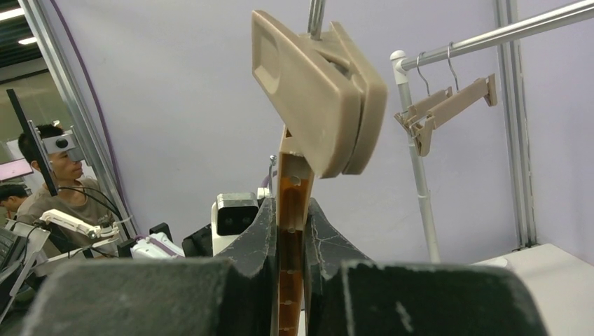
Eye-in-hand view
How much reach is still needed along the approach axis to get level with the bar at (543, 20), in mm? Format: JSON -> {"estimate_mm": 239}
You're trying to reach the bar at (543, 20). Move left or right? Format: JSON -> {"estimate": "right"}
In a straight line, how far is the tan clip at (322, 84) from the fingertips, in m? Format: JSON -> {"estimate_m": 0.09}
